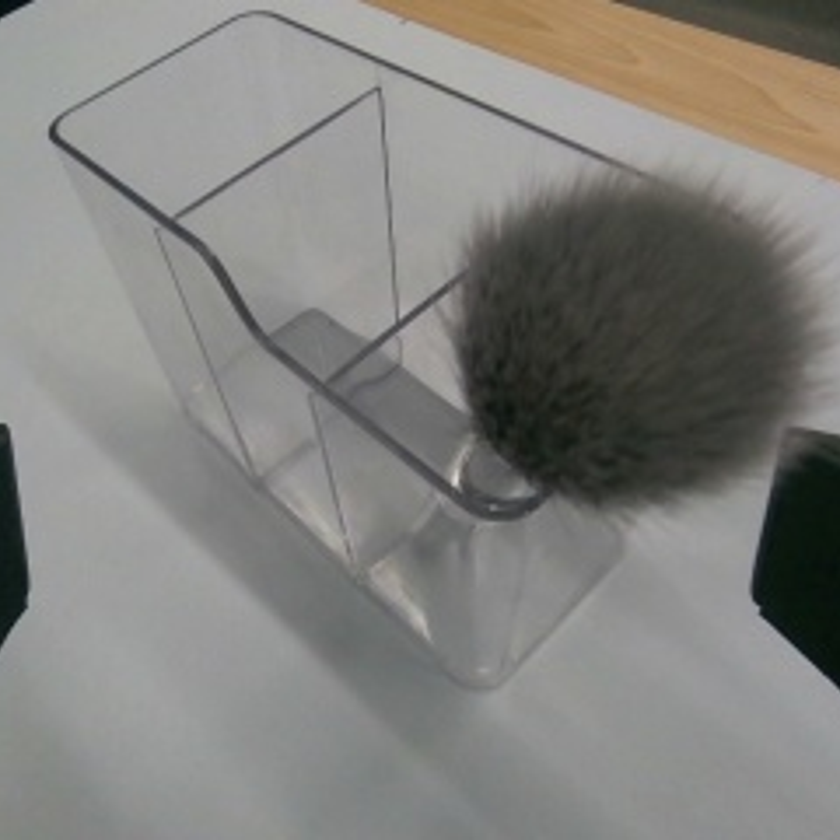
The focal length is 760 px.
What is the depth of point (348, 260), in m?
0.21
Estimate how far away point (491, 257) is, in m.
0.06
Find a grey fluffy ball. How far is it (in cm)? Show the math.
Pixel: (638, 327)
Edge pixels: (605, 180), (671, 499)
Apparent size = √((671 - 605)² + (499 - 180)²) = 326 px
Actual size ≈ 2.6 cm
Depth = focal length × actual size / apparent size = 760 × 2.6 / 326 = 6.1 cm
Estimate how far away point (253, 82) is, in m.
0.19
